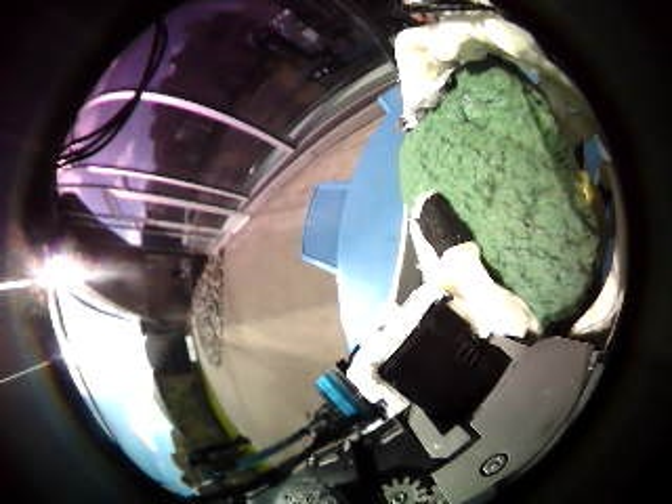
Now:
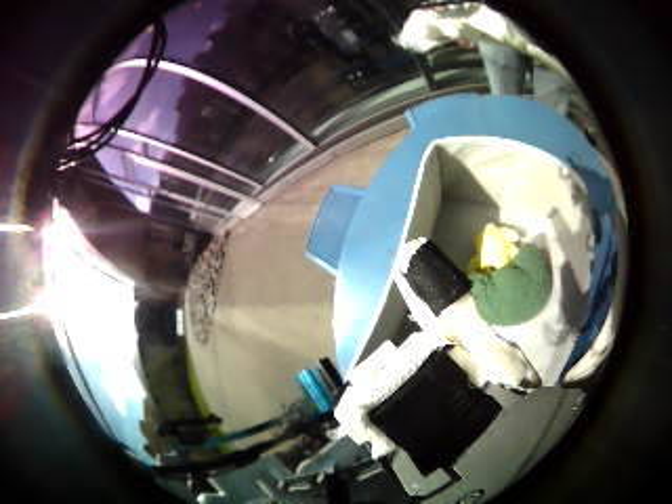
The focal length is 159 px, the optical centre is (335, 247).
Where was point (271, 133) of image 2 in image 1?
[248, 144]
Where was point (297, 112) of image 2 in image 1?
[270, 118]
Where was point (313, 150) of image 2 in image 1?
[292, 153]
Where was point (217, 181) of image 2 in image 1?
[202, 201]
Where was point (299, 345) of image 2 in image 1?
[312, 350]
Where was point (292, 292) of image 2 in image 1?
[296, 299]
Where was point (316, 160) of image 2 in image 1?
[296, 163]
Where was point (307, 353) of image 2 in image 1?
[322, 358]
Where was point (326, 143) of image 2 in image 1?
[303, 145]
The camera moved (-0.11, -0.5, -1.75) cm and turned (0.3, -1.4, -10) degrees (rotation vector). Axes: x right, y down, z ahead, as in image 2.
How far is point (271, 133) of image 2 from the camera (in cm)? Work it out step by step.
In image 1: (248, 144)
Lens distortion: too large to triangulate
Depth by eye ≈ 136.8 cm
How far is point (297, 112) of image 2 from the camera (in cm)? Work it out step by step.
In image 1: (270, 118)
Lens distortion: too large to triangulate
Depth by eye ≈ 117.6 cm
